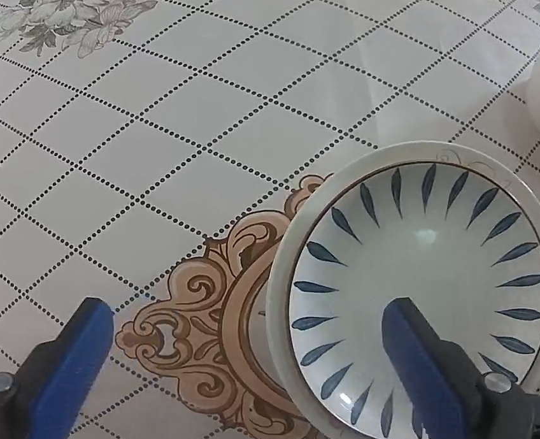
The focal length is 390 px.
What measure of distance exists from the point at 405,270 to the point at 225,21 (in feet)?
0.81

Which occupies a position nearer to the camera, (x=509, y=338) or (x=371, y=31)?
(x=509, y=338)

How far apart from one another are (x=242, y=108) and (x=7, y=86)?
0.23 m

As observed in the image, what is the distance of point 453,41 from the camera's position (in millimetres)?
300

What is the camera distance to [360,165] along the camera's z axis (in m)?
0.24

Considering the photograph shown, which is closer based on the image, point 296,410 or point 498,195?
point 498,195

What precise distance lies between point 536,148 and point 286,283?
255mm

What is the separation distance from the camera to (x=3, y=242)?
0.27 metres

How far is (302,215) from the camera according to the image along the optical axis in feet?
0.77

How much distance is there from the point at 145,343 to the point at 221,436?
0.09 metres

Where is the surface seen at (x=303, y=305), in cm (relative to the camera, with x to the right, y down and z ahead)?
(2.0, 5.2, 23.1)

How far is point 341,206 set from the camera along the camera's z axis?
0.23m

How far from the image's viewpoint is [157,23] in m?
0.30

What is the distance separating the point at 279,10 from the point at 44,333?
1.095 ft

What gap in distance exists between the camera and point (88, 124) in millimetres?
289

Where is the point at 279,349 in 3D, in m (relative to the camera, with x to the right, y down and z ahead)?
(0.006, 0.076, 0.220)

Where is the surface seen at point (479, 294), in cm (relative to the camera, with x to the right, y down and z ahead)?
(14.5, 5.3, 23.9)

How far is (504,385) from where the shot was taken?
0.253 feet

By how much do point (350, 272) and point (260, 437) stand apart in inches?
5.32

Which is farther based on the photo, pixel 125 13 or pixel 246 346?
pixel 125 13

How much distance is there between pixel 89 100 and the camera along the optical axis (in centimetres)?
29.3
